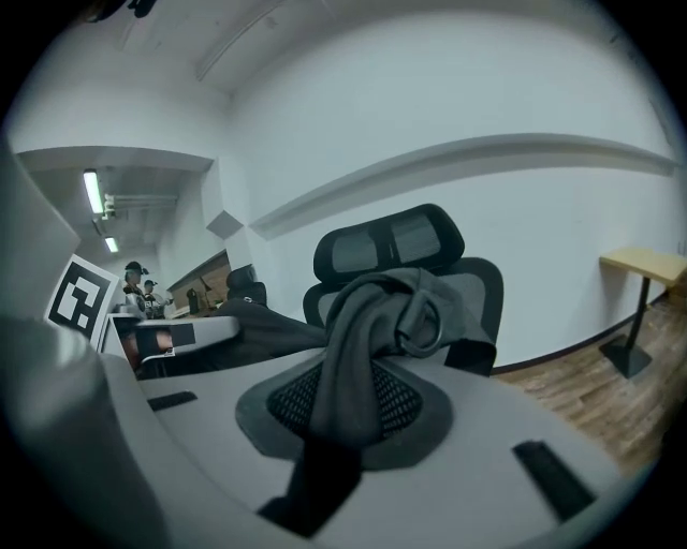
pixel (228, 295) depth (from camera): 1193 mm
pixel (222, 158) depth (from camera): 948 mm
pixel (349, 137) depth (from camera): 695 mm
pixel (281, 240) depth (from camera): 1181 mm
